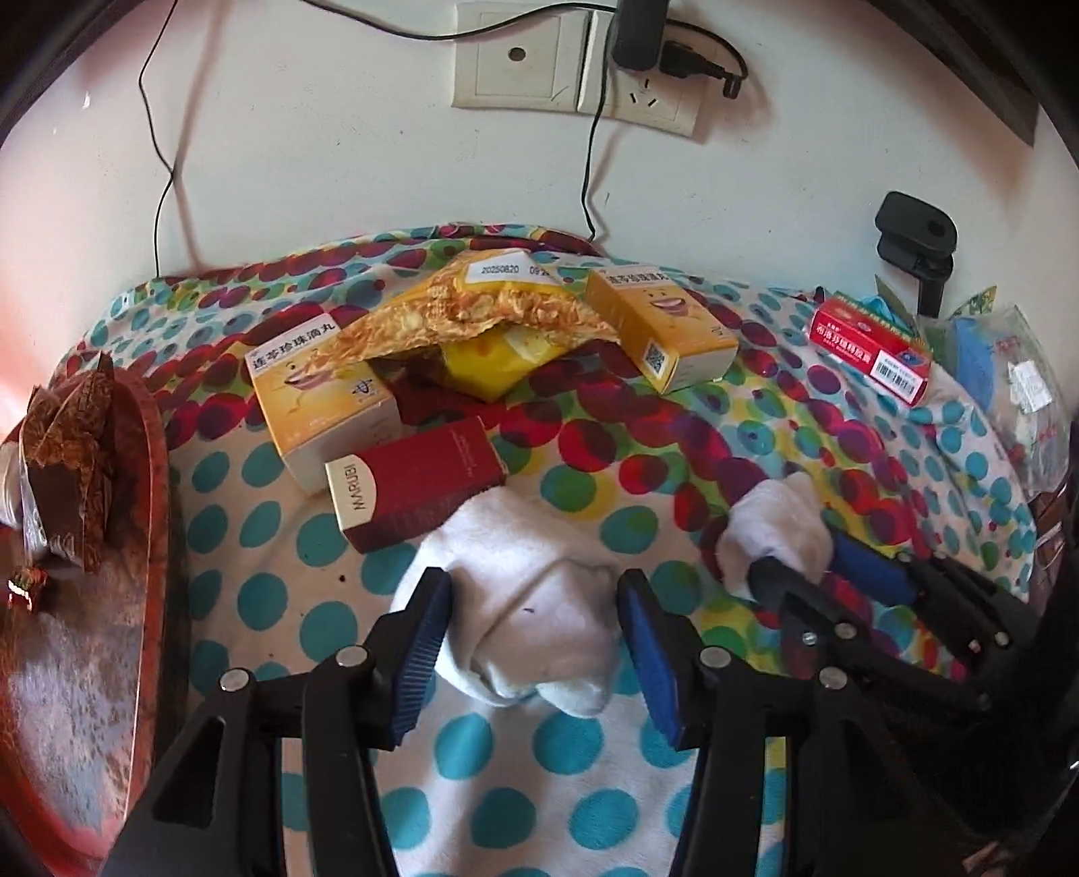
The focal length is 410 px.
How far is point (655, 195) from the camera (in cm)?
25.9
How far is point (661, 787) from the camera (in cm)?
10.9
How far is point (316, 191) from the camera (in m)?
0.24
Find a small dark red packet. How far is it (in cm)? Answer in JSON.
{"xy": [395, 491], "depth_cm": 13.7}
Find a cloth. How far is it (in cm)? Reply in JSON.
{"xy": [533, 625], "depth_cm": 10.5}
